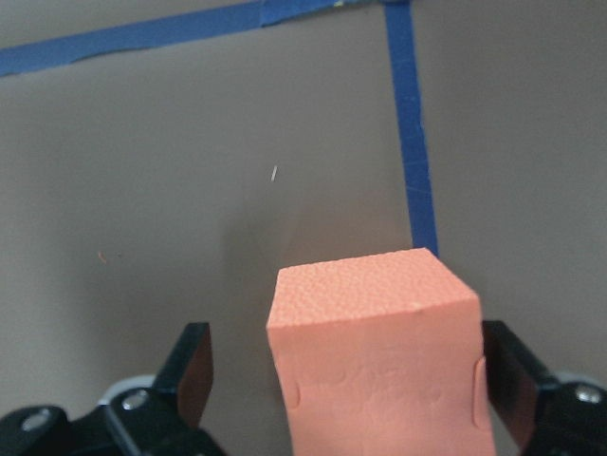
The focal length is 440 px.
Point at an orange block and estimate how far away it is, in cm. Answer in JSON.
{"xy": [376, 339], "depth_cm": 12.1}
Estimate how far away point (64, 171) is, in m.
0.173
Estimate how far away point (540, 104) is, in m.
0.169
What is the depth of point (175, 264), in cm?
18.0
